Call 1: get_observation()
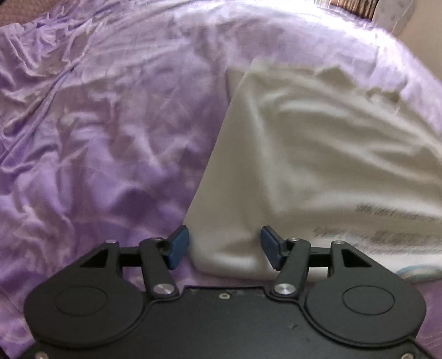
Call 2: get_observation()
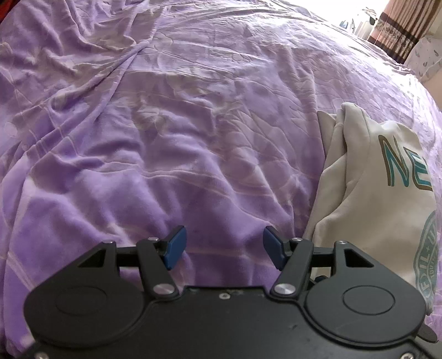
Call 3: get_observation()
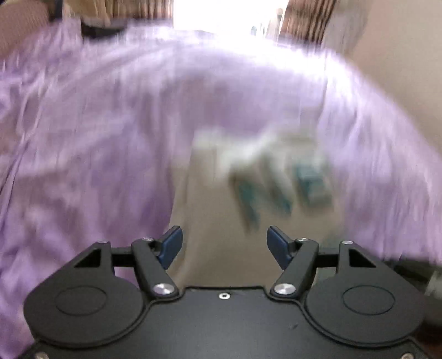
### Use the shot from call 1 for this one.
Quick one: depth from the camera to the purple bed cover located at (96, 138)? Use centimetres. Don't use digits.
Twenty centimetres.

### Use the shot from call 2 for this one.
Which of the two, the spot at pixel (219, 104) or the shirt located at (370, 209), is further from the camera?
The spot at pixel (219, 104).

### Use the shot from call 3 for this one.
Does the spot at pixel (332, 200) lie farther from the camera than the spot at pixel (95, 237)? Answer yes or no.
Yes.

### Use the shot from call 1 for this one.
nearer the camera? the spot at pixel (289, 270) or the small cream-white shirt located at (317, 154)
The spot at pixel (289, 270).

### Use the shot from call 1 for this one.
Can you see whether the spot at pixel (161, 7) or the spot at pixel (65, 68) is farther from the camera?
The spot at pixel (161, 7).

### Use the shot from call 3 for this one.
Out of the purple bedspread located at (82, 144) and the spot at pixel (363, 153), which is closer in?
The purple bedspread located at (82, 144).

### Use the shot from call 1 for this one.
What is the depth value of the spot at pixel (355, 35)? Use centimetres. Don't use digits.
Fifty centimetres.

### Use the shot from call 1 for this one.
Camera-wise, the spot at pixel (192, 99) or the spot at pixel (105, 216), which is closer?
The spot at pixel (105, 216).

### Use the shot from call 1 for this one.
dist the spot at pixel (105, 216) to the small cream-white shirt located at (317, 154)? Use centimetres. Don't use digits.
Twenty centimetres.

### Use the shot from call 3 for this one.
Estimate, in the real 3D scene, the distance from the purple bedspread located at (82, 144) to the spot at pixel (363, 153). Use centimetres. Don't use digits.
Sixty-one centimetres.

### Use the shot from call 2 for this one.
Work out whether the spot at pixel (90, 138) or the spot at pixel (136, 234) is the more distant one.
The spot at pixel (90, 138).

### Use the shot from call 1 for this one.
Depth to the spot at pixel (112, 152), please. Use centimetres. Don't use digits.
Nineteen centimetres.

